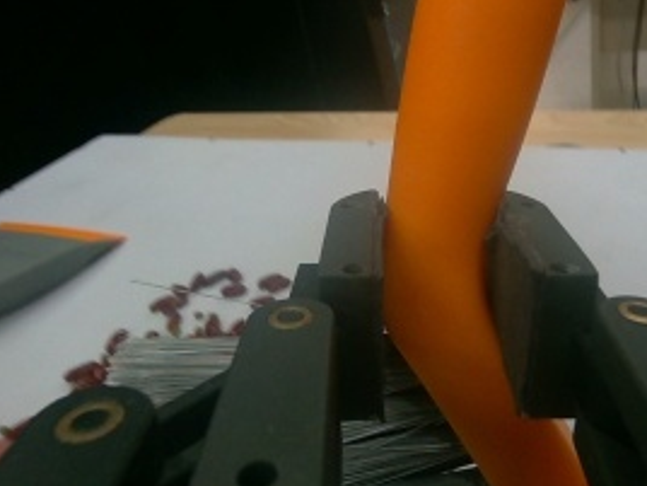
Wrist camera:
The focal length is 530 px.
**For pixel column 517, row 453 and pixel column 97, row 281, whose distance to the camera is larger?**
pixel column 97, row 281

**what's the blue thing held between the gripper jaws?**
the thing between the jaws is orange, not blue, and it looks like a smooth, curved handle.

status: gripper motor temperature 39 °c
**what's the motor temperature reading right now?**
the gripper motor temperature is 39 °c.

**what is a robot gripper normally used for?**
it's normally used for grabbing, holding and moving objects.

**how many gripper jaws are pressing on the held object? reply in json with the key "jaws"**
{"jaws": 2}

